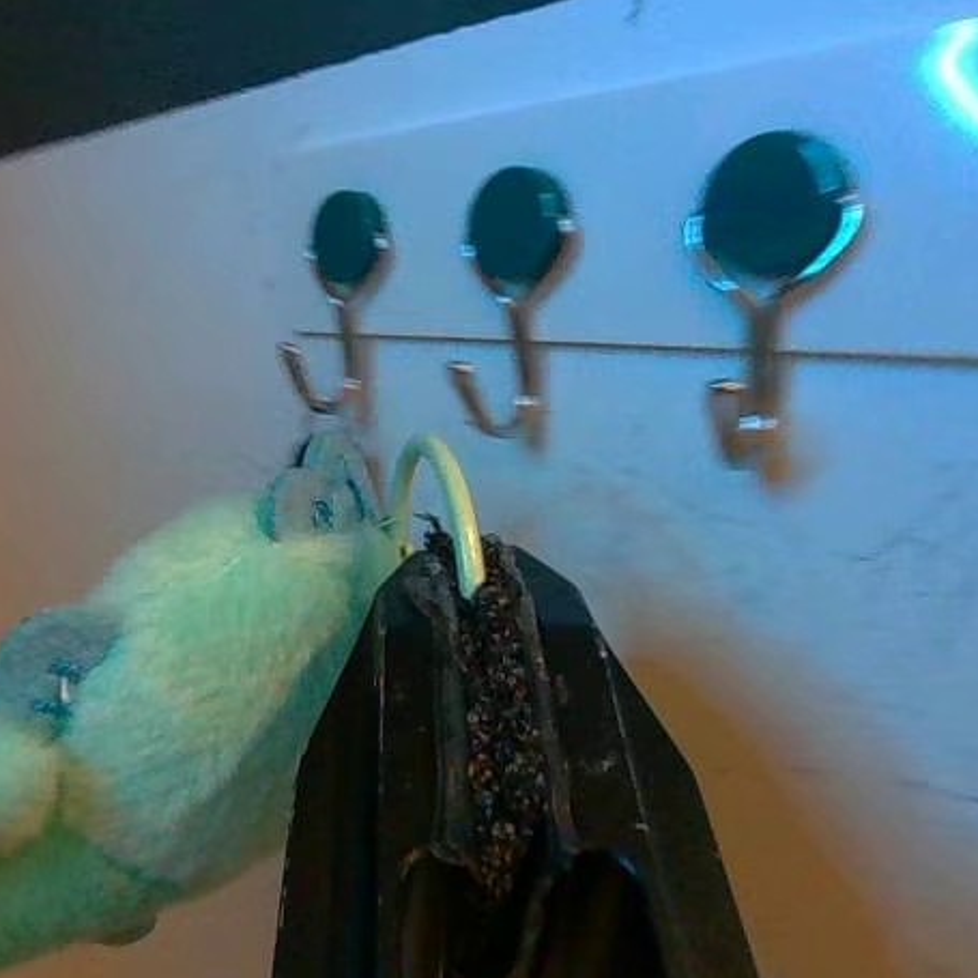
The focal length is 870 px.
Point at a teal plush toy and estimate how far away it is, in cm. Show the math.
Pixel: (117, 770)
Edges: (9, 635), (189, 898)
Size in pixels = √((189 - 9)² + (898 - 635)²) = 319 px
Physical size ≈ 4.0 cm
Distance = focal length · physical size / size in pixels = 870 · 4.0 / 319 = 10.9 cm
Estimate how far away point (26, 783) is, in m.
0.099
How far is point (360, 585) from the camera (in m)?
0.112
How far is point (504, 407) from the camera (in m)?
0.153
